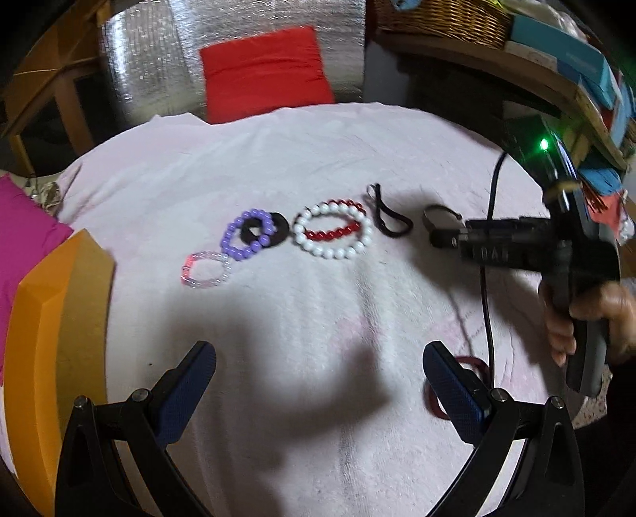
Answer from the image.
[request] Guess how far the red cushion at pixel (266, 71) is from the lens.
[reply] I'd say 55.9 cm.
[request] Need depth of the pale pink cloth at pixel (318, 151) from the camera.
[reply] I'd say 34.5 cm.
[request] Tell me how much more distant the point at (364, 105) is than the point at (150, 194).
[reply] By about 22.0 cm.
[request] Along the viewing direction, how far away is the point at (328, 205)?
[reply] The point at (328, 205) sits about 25.0 cm away.
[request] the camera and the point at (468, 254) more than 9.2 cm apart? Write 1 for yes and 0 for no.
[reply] 1
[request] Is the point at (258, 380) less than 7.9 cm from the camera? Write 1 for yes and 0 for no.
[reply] 0
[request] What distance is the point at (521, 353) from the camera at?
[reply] The depth is 14.9 cm.
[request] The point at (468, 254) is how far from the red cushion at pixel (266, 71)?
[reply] They're about 78.8 cm apart.
